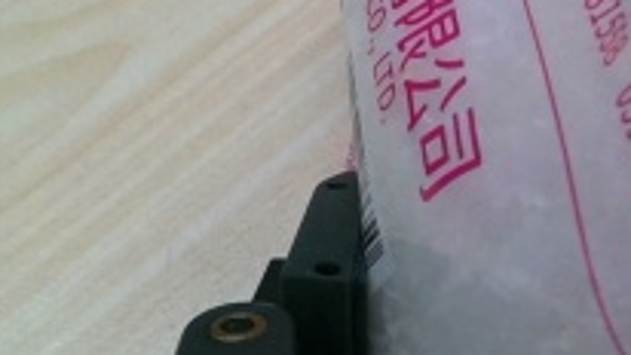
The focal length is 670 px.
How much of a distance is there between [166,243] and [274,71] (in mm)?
43

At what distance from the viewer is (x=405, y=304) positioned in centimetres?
7.6

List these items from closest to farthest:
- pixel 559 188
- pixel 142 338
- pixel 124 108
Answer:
pixel 559 188 < pixel 142 338 < pixel 124 108

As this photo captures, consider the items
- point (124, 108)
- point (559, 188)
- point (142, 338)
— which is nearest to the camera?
point (559, 188)

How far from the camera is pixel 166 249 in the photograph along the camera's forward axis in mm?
127

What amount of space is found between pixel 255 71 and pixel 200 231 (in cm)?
3.8

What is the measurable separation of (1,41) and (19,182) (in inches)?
1.57

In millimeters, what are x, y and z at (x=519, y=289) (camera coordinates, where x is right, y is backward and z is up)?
(20, -64, -11)

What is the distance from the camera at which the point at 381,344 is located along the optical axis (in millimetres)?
79

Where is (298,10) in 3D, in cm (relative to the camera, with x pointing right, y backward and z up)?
(-0.3, -15.5, 3.7)

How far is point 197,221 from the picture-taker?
5.08 inches

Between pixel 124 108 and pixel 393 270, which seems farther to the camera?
pixel 124 108

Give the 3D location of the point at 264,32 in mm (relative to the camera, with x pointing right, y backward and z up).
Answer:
(-10, -153, 32)

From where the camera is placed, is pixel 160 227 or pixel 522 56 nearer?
pixel 522 56

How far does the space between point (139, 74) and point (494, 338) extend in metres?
0.108

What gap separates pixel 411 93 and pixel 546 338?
0.034 metres

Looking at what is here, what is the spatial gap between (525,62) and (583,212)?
19 mm

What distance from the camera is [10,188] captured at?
0.458ft

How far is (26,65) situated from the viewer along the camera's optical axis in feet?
0.516

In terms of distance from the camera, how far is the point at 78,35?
0.161 m

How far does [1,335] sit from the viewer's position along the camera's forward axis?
0.123 metres

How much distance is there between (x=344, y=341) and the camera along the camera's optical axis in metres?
0.079

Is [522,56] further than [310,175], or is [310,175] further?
[310,175]
